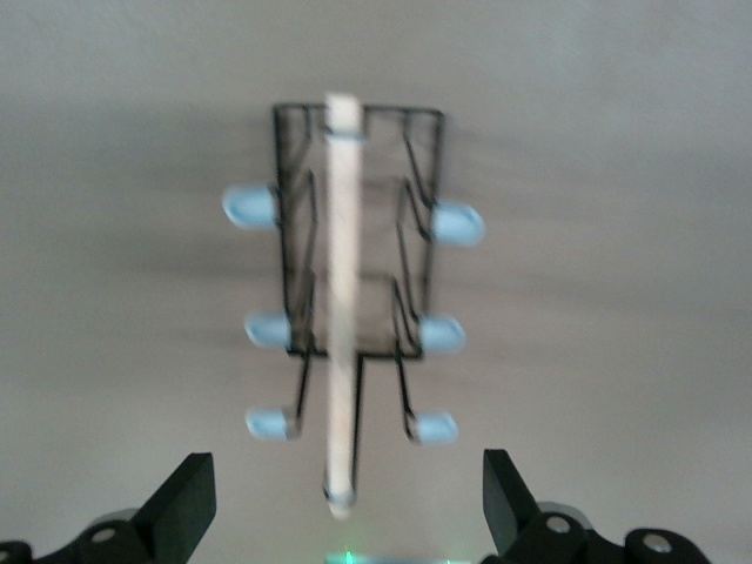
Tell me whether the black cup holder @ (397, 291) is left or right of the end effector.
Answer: Right!
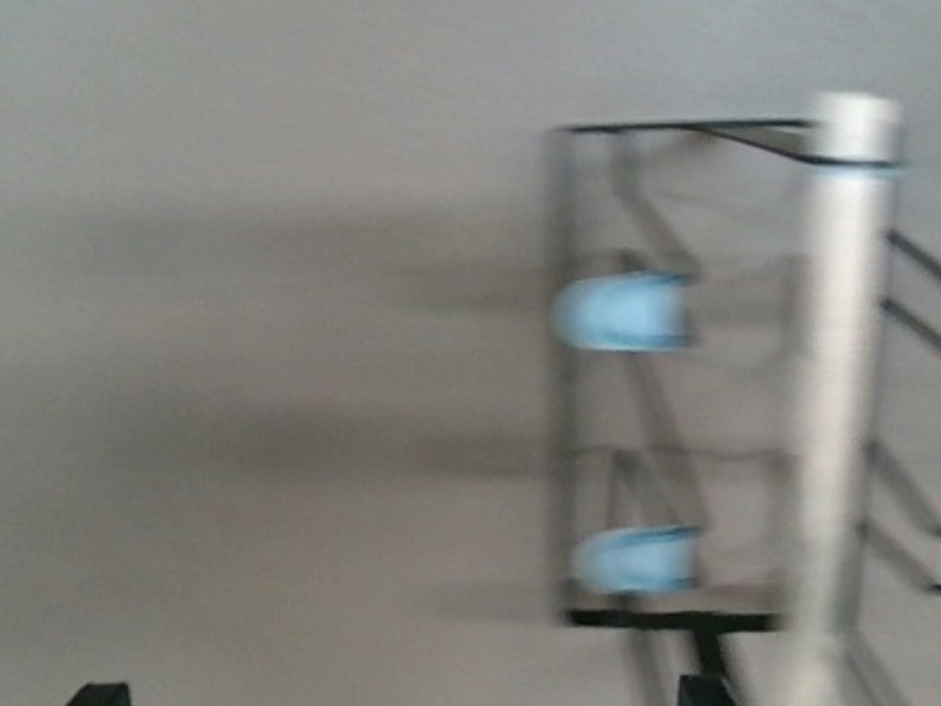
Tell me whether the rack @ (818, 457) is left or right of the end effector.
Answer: Right!
